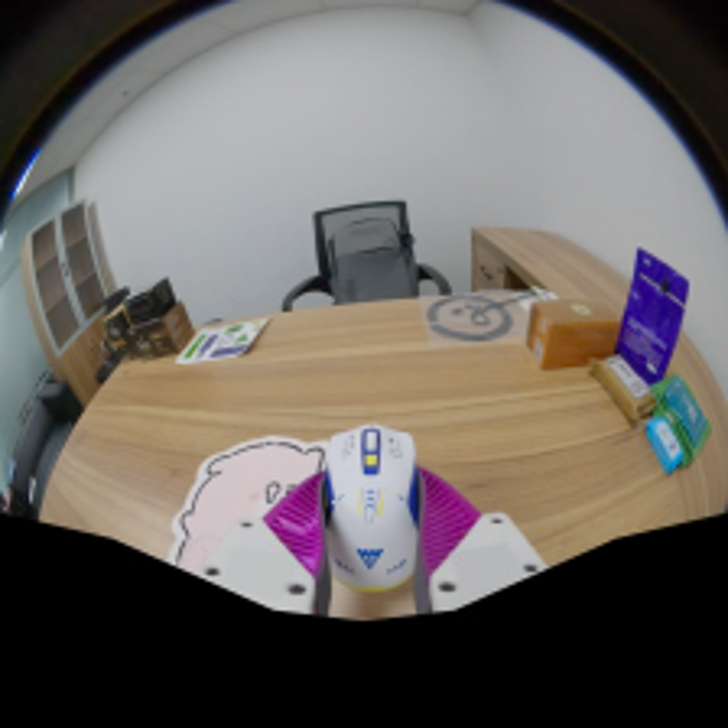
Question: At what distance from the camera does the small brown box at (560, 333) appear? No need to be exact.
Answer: 0.31 meters

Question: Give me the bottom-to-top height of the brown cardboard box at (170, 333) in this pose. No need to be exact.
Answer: 0.09 meters

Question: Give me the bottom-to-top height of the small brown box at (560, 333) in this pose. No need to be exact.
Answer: 0.08 meters

